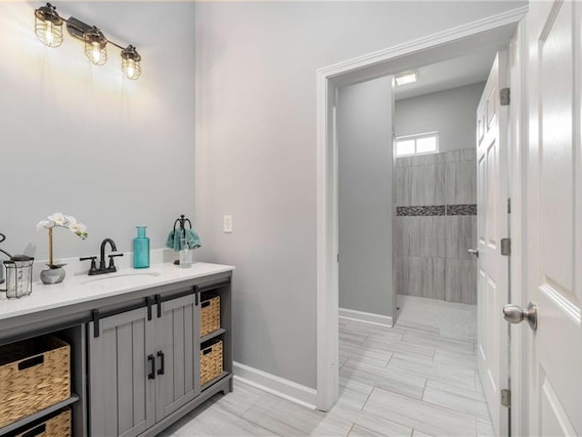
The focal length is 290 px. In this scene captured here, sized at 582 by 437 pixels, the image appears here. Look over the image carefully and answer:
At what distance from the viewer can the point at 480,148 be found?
2.11 metres

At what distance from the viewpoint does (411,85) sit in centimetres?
424

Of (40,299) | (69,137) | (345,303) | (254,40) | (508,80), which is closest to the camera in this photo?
(40,299)

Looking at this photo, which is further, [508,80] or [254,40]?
[254,40]

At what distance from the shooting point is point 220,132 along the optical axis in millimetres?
2293

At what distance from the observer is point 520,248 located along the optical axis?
1.31 meters

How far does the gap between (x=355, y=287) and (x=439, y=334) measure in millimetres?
940

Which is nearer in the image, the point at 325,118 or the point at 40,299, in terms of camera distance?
the point at 40,299

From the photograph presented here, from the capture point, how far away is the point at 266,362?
81.2 inches

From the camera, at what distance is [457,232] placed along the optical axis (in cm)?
422

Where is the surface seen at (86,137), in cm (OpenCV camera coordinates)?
(-127, -50, 179)

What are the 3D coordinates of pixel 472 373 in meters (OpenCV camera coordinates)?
(1.36, 1.16, 2.23)

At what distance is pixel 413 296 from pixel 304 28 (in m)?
3.97

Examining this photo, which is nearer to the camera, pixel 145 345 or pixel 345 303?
pixel 145 345

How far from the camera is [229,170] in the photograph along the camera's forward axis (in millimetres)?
2237

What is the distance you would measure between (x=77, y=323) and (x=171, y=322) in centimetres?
46

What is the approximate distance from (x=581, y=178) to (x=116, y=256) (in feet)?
7.08

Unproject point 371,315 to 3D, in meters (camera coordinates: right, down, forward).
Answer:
(0.89, 1.08, 3.26)

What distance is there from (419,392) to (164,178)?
7.81 feet

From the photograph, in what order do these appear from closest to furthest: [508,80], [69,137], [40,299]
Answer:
[40,299] → [508,80] → [69,137]

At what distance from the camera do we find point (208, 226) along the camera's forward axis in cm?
237

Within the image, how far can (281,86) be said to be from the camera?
2000mm

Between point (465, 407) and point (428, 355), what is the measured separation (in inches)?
27.4
